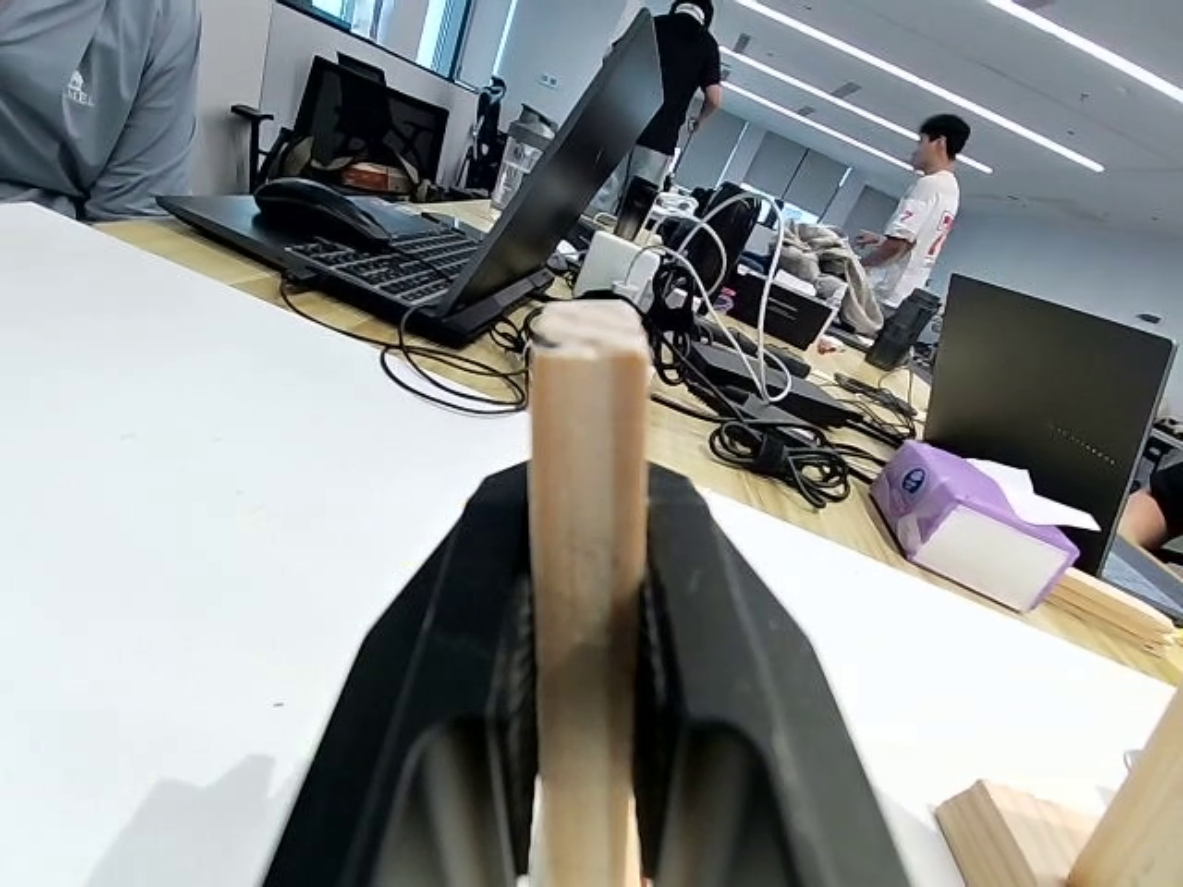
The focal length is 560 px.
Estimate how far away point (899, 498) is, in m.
0.48
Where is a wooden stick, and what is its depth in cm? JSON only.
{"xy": [588, 472], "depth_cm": 6.1}
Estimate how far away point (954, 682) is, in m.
0.30
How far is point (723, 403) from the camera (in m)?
0.54
